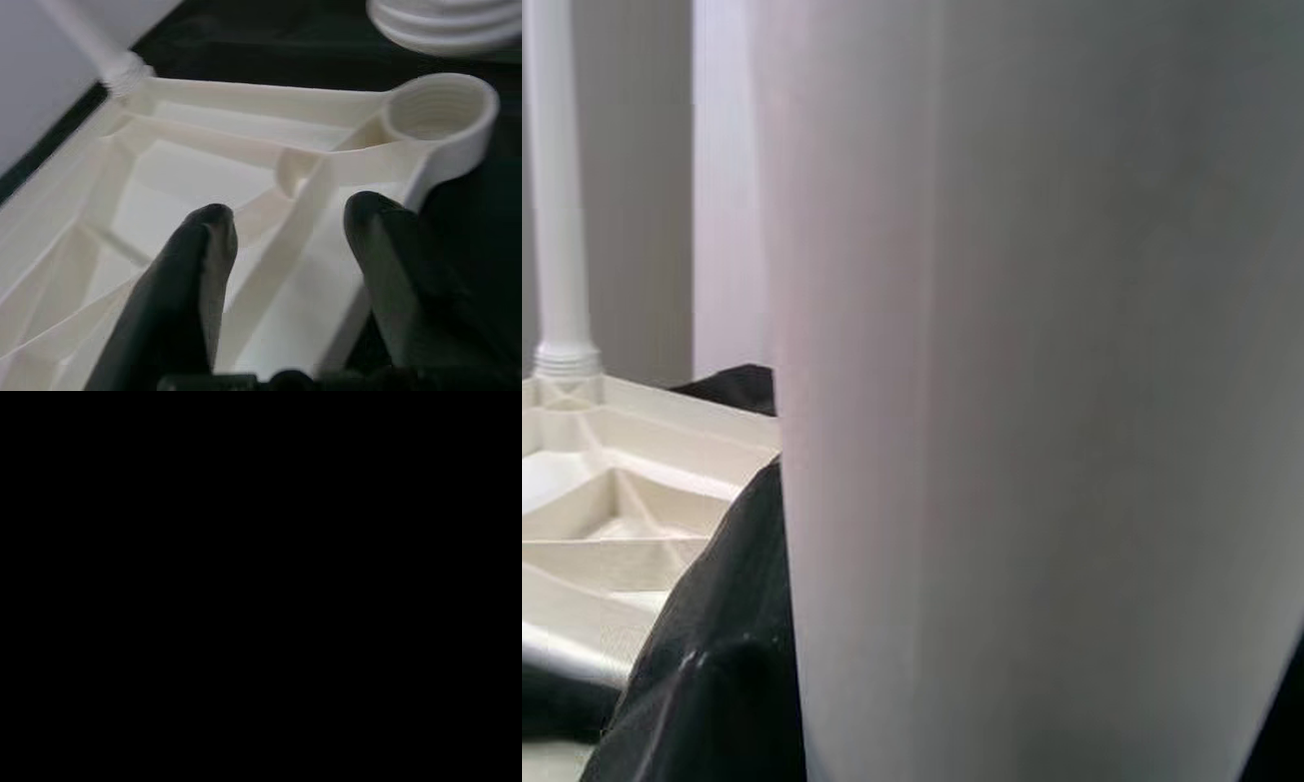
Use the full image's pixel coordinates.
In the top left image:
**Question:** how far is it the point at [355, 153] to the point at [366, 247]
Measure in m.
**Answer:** approx. 0.089 metres

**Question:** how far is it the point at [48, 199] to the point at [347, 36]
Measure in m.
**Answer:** approx. 0.297 metres

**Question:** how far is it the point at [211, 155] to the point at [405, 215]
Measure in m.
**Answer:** approx. 0.185 metres

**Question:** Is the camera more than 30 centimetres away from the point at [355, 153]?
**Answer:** no

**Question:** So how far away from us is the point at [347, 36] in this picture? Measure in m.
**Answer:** approx. 0.291 metres

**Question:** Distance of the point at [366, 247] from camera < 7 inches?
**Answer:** yes

